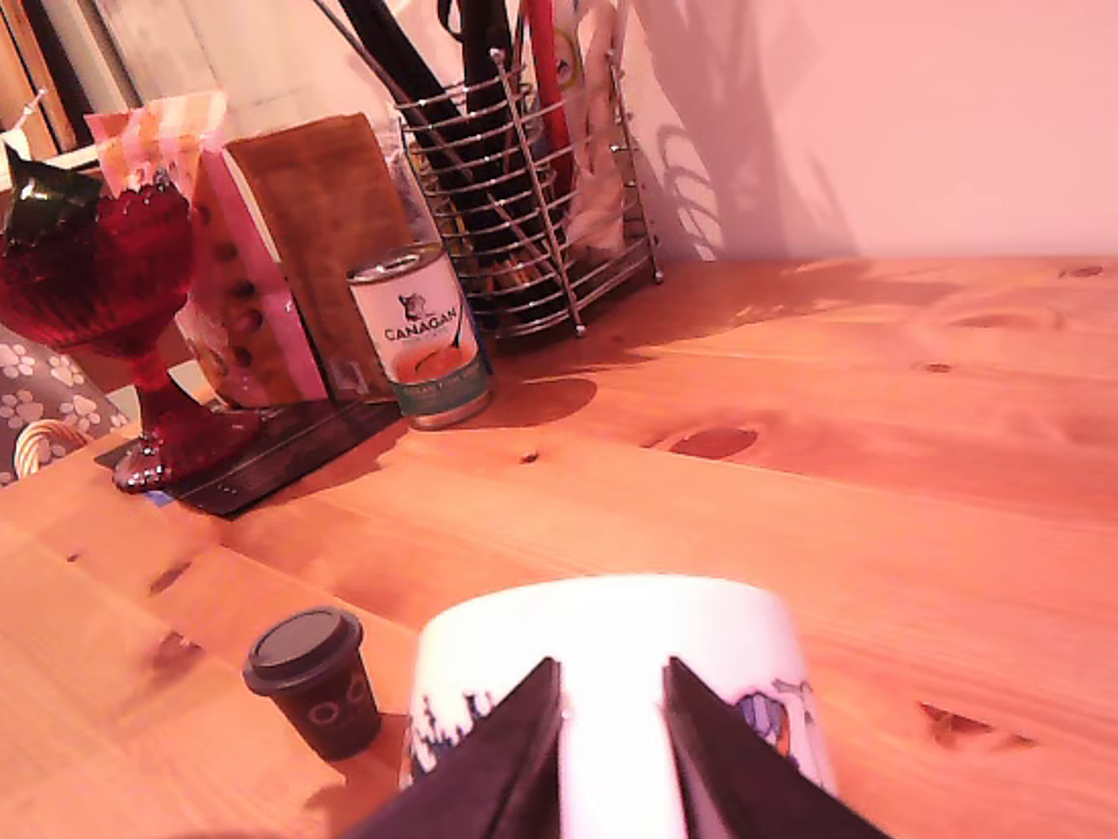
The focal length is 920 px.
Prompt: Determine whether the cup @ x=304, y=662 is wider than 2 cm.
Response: yes

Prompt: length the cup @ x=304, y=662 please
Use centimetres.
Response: 4.6

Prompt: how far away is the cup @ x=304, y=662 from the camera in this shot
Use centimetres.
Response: 27.3

